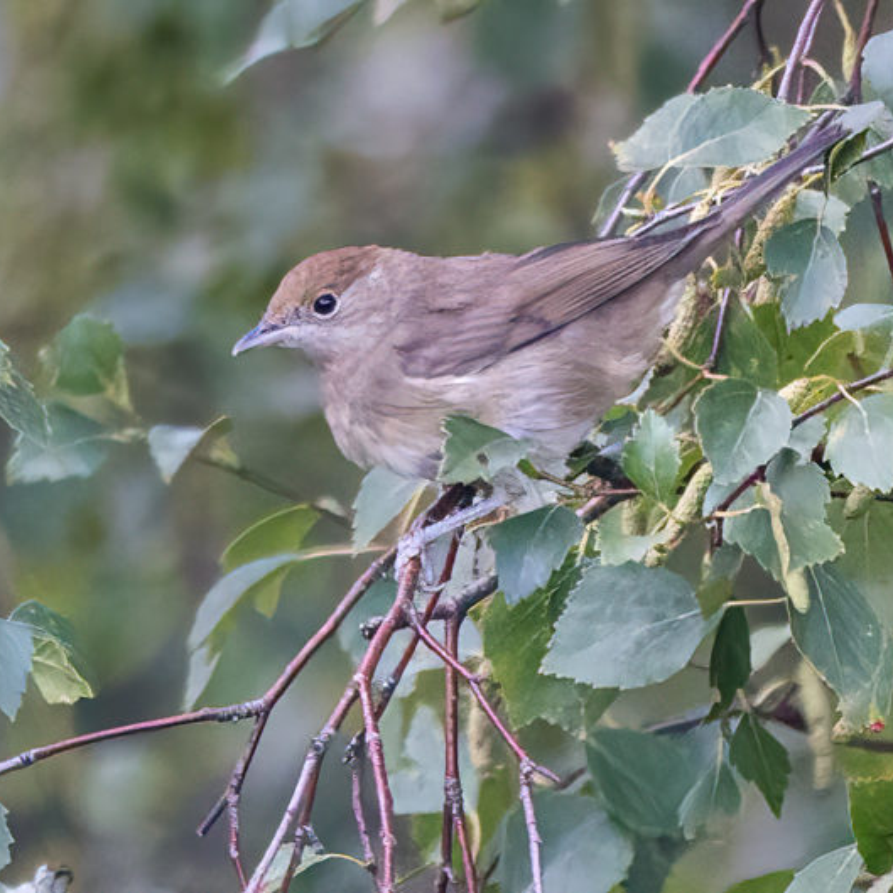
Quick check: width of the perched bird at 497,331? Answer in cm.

4.8 cm

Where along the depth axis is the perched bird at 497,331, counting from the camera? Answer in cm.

54.3 cm

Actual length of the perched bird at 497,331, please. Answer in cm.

14.5 cm

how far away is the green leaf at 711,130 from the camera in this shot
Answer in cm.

44.2 cm

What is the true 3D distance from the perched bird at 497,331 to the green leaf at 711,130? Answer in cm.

11.3 cm

